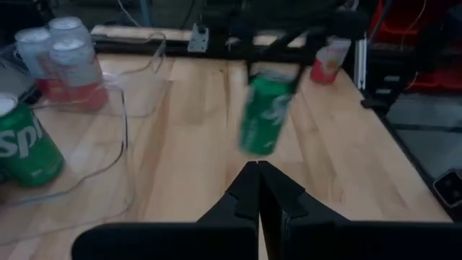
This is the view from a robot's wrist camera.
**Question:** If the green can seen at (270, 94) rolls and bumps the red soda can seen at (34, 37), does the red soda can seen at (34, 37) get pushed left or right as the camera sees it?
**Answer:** Left

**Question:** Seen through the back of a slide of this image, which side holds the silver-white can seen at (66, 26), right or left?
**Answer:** Right

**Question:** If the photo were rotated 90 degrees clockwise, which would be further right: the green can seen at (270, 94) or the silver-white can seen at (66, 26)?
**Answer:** The silver-white can

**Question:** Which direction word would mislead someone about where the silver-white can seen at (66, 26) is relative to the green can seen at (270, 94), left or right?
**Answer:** Right

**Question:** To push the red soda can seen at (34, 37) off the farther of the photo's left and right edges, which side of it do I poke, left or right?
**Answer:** Left

